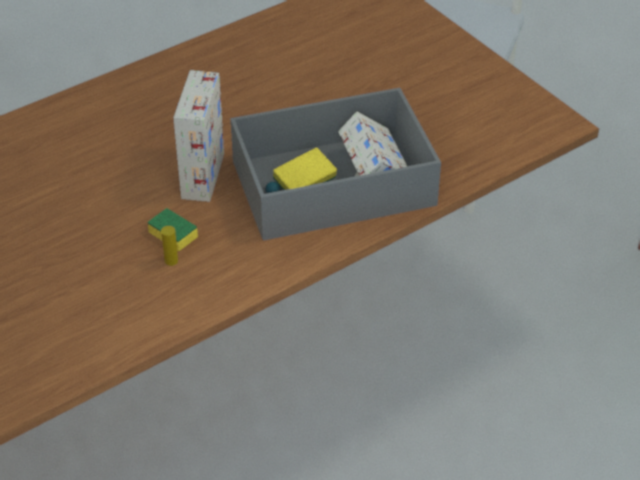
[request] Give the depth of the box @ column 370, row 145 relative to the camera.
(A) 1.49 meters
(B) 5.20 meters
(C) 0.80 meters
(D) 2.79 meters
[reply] (D)
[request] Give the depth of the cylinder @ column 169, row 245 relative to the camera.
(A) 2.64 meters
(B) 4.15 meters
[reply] (A)
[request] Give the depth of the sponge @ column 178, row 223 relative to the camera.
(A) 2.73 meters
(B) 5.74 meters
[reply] (A)
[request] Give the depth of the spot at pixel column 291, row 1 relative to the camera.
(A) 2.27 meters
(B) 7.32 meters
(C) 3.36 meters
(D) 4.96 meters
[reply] (C)
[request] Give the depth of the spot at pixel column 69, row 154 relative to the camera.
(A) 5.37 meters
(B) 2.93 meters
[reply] (B)
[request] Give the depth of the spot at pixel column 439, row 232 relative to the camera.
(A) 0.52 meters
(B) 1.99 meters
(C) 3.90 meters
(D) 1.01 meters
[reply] (C)
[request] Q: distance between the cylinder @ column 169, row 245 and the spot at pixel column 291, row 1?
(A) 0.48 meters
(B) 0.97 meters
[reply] (B)
